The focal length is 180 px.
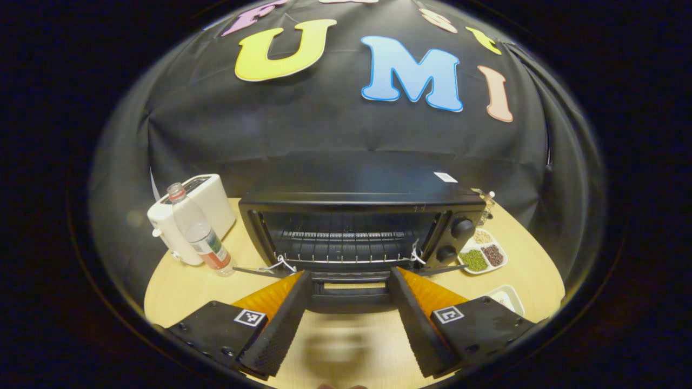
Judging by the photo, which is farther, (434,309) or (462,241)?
(462,241)

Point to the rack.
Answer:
(346, 249)

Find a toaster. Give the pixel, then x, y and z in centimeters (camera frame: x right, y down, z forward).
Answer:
[215,204], at (-21.4, 1.3, 22.8)

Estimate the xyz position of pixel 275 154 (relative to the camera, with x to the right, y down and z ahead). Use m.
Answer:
(-0.143, -0.102, 0.327)

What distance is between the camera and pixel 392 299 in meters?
0.110

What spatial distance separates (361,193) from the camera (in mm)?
143

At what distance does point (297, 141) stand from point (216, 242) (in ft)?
0.820

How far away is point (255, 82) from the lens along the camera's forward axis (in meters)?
0.229

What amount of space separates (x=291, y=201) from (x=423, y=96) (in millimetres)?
331

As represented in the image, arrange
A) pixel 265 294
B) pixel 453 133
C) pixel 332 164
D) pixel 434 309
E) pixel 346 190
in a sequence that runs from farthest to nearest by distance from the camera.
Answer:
pixel 453 133 > pixel 332 164 > pixel 346 190 > pixel 265 294 > pixel 434 309

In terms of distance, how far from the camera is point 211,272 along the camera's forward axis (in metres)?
0.182

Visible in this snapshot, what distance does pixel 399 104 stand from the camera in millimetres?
274

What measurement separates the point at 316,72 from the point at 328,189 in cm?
27.1

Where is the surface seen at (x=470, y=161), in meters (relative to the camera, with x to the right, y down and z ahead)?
(0.312, -0.103, 0.340)

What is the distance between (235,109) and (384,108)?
0.301 meters

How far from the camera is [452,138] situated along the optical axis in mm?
309

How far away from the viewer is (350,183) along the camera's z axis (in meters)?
0.160

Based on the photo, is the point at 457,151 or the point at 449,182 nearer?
the point at 449,182

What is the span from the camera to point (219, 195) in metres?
0.237
